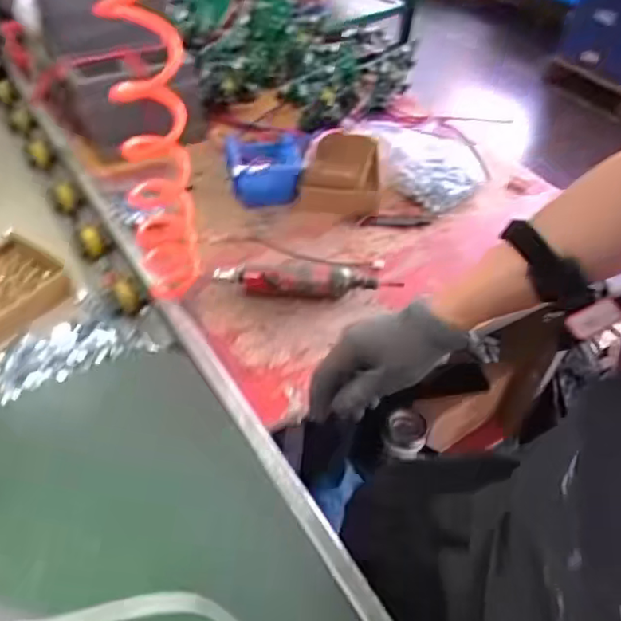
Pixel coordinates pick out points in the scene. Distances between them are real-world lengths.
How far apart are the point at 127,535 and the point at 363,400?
26.5 cm

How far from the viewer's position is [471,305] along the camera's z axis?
1.647 feet

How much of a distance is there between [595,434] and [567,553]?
57 millimetres

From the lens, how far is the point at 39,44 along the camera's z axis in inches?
43.14

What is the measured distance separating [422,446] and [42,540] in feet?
2.408

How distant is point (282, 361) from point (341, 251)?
10.21 inches

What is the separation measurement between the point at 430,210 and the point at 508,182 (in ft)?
0.601

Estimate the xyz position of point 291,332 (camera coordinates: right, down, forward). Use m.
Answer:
(-0.026, 0.030, 0.796)

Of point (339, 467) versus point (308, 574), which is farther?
point (339, 467)

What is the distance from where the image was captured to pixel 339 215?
3.250ft

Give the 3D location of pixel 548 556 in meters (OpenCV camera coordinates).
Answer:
(0.116, 0.120, 0.297)

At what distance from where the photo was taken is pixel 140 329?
0.848 m

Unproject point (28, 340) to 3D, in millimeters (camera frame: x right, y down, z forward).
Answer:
(-399, 43, 829)

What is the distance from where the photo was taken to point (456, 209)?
1040mm

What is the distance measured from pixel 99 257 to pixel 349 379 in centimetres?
58.0

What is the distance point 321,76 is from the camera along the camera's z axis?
3.670 feet

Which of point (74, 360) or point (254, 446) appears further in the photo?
point (74, 360)

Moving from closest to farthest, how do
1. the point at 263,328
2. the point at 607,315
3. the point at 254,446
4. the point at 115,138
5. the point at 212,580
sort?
the point at 607,315 → the point at 212,580 → the point at 254,446 → the point at 263,328 → the point at 115,138

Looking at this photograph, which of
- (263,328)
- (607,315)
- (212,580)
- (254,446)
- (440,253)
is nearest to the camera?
(607,315)

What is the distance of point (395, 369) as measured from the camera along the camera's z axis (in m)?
0.499

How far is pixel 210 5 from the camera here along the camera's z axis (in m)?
1.571

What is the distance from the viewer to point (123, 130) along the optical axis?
1055 millimetres
